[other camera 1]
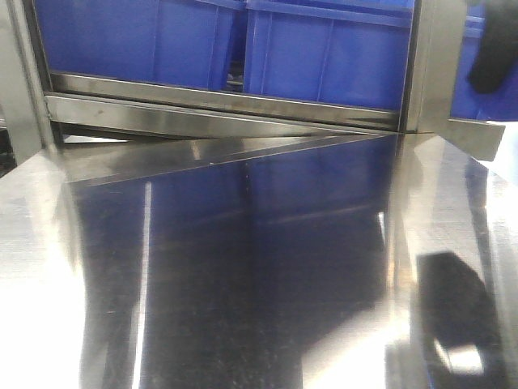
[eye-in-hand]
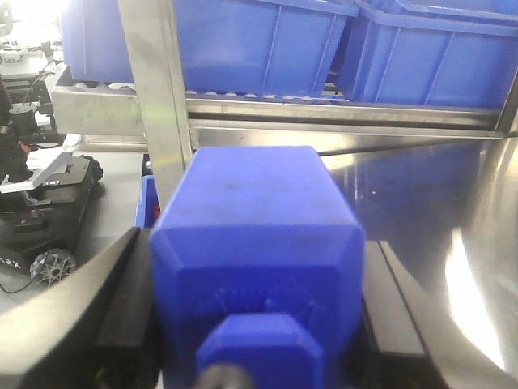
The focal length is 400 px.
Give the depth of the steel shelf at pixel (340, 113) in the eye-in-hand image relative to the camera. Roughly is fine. 68 centimeters
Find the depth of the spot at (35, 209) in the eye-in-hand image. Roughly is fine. 144 centimeters
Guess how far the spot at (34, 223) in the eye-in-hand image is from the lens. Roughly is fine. 137 centimeters
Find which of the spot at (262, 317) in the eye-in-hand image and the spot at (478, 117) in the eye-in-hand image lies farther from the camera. The spot at (478, 117) in the eye-in-hand image
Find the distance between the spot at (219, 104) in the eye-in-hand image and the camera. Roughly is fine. 63 centimeters
